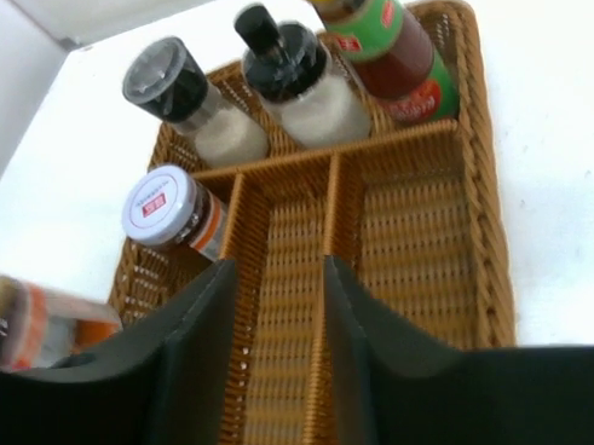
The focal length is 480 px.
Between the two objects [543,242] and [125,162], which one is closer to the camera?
[543,242]

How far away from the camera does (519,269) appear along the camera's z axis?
30.3cm

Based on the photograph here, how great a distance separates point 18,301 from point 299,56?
0.727 feet

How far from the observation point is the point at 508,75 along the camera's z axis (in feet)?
1.221

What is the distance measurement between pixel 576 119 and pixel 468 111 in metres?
0.091

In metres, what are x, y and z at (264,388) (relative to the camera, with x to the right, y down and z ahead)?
(-0.023, 0.117, 0.340)

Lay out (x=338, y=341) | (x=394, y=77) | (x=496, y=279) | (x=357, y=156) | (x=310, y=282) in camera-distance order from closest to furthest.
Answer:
(x=338, y=341) < (x=496, y=279) < (x=394, y=77) < (x=357, y=156) < (x=310, y=282)

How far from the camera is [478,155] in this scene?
28.3 cm

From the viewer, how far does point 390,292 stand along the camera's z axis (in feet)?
1.074

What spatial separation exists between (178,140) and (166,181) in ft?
0.418

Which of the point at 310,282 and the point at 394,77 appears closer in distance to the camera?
the point at 394,77

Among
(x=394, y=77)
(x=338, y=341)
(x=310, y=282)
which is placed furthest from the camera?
(x=310, y=282)

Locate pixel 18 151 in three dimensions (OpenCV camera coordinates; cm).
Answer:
(-43.4, -11.0, 73.1)

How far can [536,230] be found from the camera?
30.9cm

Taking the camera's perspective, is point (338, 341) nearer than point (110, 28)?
Yes

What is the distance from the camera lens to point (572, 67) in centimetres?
34.9

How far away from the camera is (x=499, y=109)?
362 millimetres

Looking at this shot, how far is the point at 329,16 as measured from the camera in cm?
23.8

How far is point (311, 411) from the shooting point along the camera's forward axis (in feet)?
0.859

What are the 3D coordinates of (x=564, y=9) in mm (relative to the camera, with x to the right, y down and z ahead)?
(216, -172, 375)

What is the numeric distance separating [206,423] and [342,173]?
0.259 meters

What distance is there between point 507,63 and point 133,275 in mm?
350

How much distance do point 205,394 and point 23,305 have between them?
0.183m
